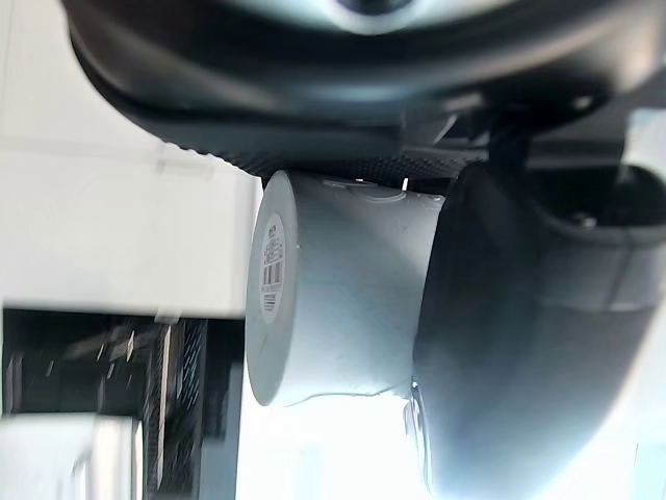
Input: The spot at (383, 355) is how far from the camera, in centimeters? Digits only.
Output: 7.5
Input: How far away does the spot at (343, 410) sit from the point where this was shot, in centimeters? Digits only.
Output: 7.5
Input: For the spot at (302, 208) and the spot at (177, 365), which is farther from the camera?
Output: spot at (177, 365)
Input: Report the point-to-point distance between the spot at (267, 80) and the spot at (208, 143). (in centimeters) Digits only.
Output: 2.5
